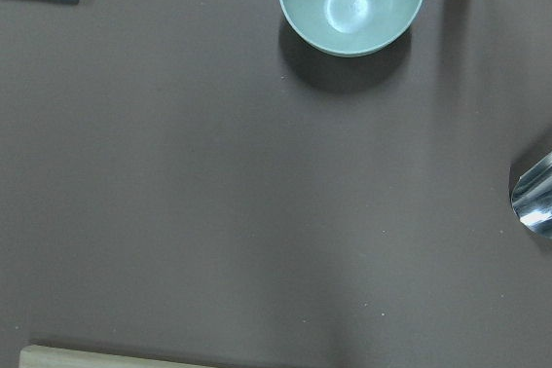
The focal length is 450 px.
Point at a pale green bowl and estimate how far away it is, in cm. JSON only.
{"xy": [349, 6], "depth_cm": 45.7}
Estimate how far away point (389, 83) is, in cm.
45.8
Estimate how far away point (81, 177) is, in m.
0.480
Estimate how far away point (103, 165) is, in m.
0.478
